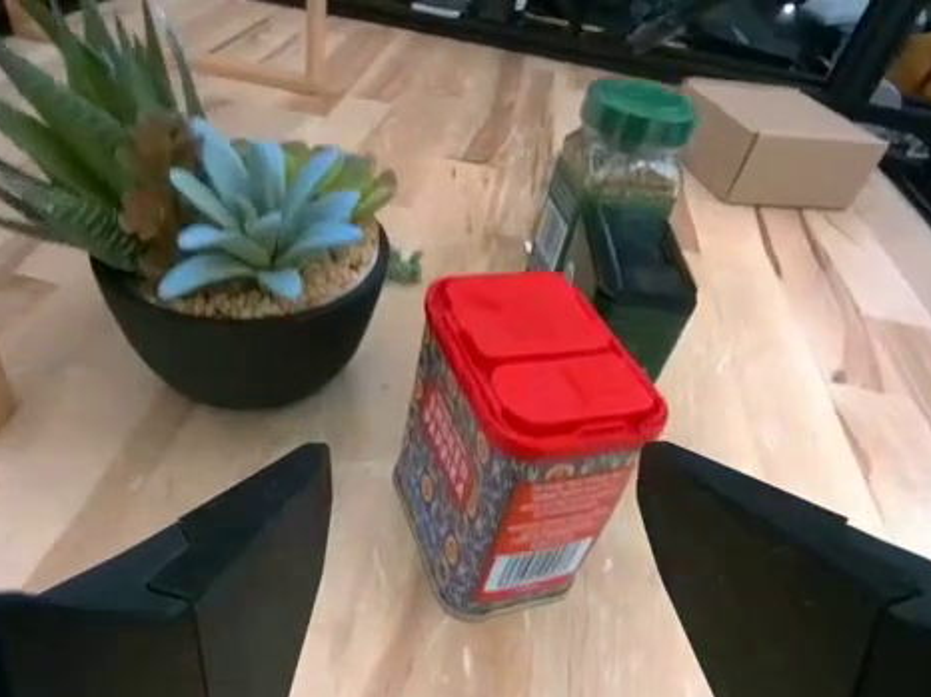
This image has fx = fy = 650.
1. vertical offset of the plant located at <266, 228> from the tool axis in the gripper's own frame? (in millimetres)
Move the gripper 31 millimetres up.
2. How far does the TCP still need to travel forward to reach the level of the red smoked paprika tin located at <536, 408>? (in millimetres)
Around 37 millimetres to go.
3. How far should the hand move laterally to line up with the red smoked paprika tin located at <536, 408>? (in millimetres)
18 millimetres to the right, more or less.
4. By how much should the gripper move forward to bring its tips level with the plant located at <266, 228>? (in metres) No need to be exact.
0.08 metres.
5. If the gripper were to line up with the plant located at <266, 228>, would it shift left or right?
It's left for the plant located at <266, 228>.
